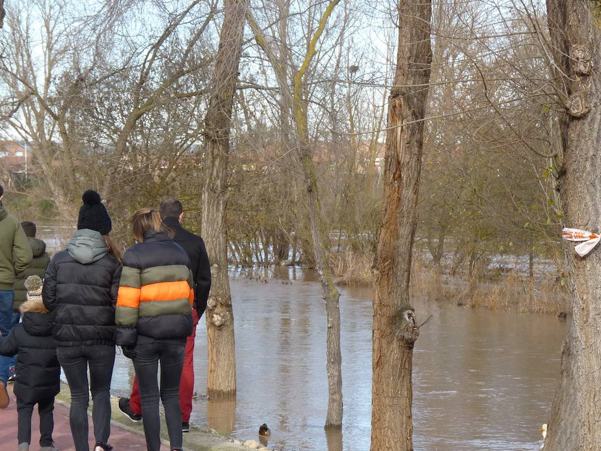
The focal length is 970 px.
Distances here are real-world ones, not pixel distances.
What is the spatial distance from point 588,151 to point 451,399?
9335 mm

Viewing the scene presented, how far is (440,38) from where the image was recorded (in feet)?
25.9

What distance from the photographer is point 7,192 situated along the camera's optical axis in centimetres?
3217

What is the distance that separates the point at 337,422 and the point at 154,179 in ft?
19.0

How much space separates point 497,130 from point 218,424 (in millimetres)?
5349

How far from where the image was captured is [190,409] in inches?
346

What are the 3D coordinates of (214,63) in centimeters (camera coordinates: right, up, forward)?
(-111, 212, 1290)

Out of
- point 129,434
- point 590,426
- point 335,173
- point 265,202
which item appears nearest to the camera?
point 590,426

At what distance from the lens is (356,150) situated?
3157 centimetres

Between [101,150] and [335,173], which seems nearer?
[101,150]

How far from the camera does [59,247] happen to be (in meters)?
30.8

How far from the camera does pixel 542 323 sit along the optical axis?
24525mm

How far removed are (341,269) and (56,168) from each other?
65.3 ft

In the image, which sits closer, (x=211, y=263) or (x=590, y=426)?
(x=590, y=426)

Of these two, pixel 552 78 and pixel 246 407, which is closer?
pixel 552 78

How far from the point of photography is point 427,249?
1337 inches

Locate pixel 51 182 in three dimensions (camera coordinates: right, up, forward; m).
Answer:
(-4.33, 0.74, 17.28)

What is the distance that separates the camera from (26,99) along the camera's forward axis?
18.8 metres

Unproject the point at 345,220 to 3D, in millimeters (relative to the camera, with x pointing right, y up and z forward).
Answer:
(1617, 164, 35300)

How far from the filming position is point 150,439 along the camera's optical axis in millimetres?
6764

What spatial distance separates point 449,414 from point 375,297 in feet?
11.5

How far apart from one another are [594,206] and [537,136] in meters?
2.28

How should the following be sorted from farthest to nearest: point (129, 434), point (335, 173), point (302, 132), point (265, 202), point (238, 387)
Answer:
point (335, 173) → point (265, 202) → point (238, 387) → point (302, 132) → point (129, 434)
